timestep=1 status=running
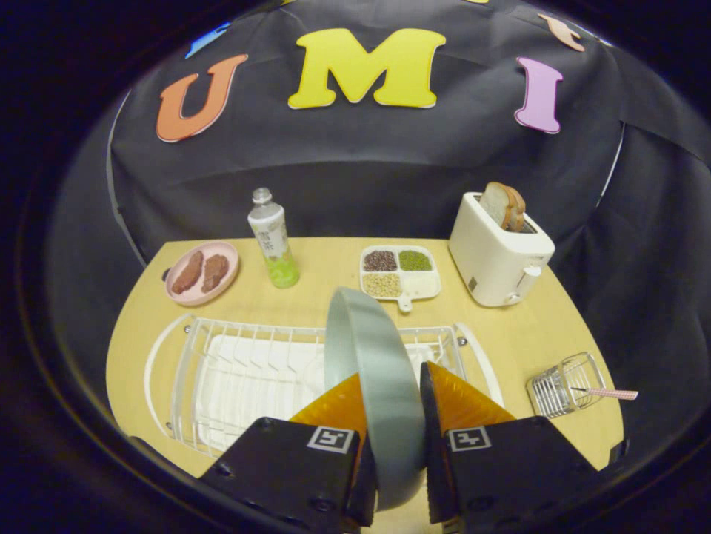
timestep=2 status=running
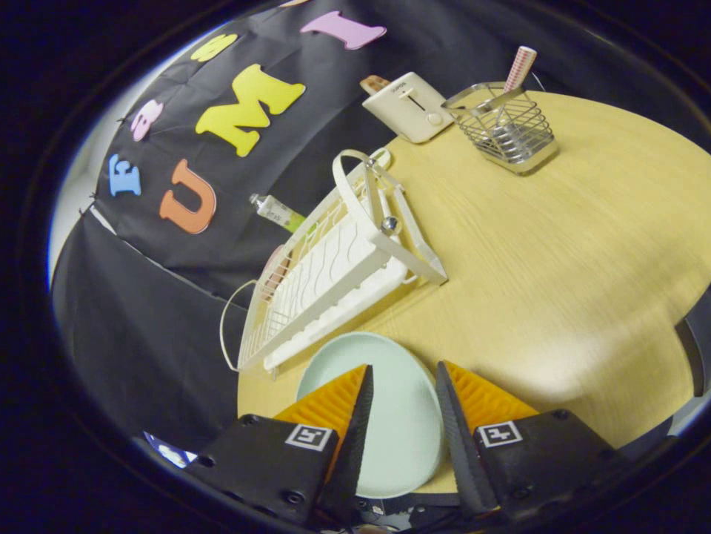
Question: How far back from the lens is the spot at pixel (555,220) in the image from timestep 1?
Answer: About 61.9 cm.

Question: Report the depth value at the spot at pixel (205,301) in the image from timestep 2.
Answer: About 94.1 cm.

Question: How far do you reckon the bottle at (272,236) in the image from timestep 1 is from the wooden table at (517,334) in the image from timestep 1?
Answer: About 49.7 cm.

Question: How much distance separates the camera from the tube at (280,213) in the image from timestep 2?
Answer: About 57.9 cm.

